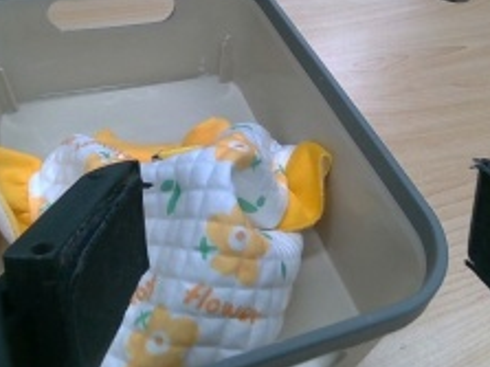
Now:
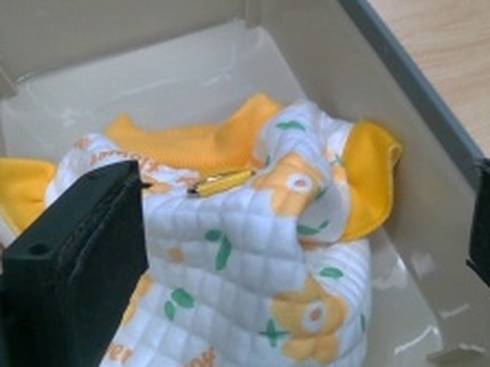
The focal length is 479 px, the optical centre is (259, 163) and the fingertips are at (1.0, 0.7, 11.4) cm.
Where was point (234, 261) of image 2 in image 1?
[181, 201]
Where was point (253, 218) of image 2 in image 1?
[199, 164]
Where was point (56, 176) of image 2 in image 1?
[41, 168]
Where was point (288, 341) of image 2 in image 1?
[216, 256]
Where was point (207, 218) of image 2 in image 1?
[164, 171]
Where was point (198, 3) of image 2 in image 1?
[181, 56]
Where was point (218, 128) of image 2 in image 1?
[184, 136]
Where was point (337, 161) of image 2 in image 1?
[280, 170]
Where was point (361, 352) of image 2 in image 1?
[282, 299]
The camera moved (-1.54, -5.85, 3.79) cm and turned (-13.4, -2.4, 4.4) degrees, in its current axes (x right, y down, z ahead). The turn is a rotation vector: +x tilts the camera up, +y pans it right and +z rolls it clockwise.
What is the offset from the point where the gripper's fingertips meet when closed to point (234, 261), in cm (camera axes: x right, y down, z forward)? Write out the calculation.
Match in image 1: (181, 201)
Lens distortion: small
Corrected for the turn = (181, 201) rotated by (13.4, 2.4, -4.4) degrees = (200, 94)
Parallax in y = 94 - 261 = -167 px
Pixels from centre = 94 - 163 = -69 px
Depth = (focal length * move down - pixels from centre * move ahead) / parallax = (479 * (-5.85) - (-69) * 3.79) / (-167) = (-2802.15 - (-261.51)) / (-167) = -2540.64 / (-167) = 15.2 cm
Right of the camera = (x - centre x) * depth / focal length = (234 - 259) * 15.2 / 479 = -0.8 cm
Down from the camera = (y - centre y) * depth / focal length = (261 - 163) * 15.2 / 479 = 3.1 cm
Offset = (right, down, depth) - fingertips = (-0.8, 3.1, 15.2) - (1.0, 0.7, 11.4) = (-1.8, 2.4, 3.8) cm
Would the fingertips close on that exact spot? no
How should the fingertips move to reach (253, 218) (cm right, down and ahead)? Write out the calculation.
Match in image 1: (199, 164)
Lens distortion: small
Corrected for the turn = (199, 164) rotated by (13.4, 2.4, -4.4) degrees = (214, 54)
Parallax in y = 54 - 218 = -164 px
Pixels from centre = 54 - 163 = -109 px
Depth = (focal length * move down - pixels from centre * move ahead) / parallax = (479 * (-5.85) - (-109) * 3.79) / (-164) = (-2802.15 - (-413.11)) / (-164) = -2389.04 / (-164) = 14.6 cm
Right of the camera = (x - centre x) * depth / focal length = (253 - 259) * 14.6 / 479 = -0.2 cm
Down from the camera = (y - centre y) * depth / focal length = (218 - 163) * 14.6 / 479 = 1.7 cm
Offset = (right, down, depth) - fingertips = (-0.2, 1.7, 14.6) - (1.0, 0.7, 11.4) = (-1.2, 1.0, 3.2) cm
Would the fingertips close on that exact spot? no
